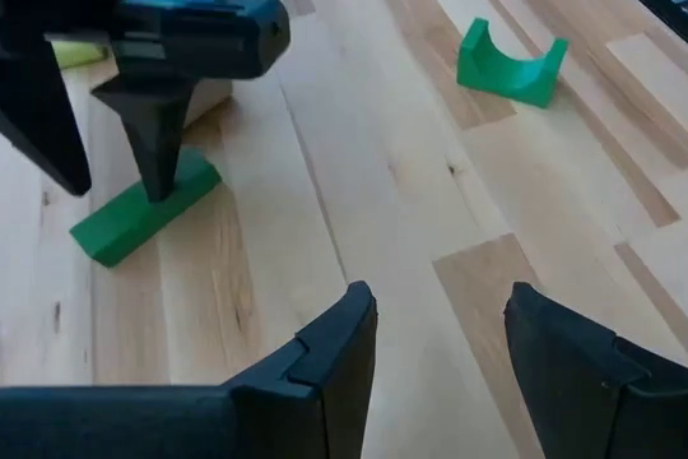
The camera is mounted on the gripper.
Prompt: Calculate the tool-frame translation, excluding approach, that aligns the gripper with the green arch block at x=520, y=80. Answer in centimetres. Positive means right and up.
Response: [6.3, 5.7]

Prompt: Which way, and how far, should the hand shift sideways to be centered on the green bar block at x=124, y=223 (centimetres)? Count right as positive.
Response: -15.3

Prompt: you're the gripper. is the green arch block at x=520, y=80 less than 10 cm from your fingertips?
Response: No.

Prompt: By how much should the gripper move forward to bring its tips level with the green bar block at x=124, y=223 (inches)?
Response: 4.0

